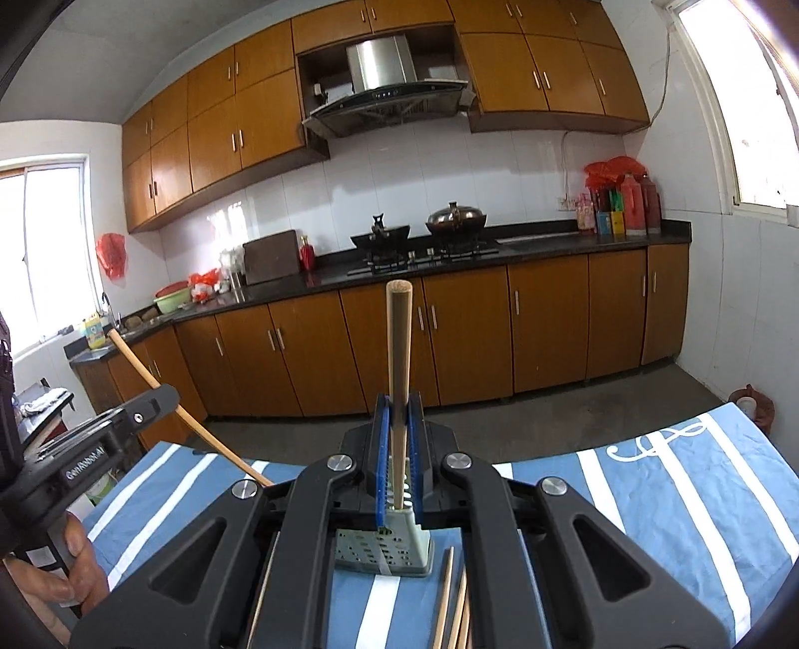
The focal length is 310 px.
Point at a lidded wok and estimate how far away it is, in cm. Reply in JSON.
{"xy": [456, 218], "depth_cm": 140.8}
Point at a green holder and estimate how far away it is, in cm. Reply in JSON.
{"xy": [385, 547], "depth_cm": 23.4}
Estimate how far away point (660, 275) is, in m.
1.167
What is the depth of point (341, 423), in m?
1.623
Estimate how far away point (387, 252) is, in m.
1.555
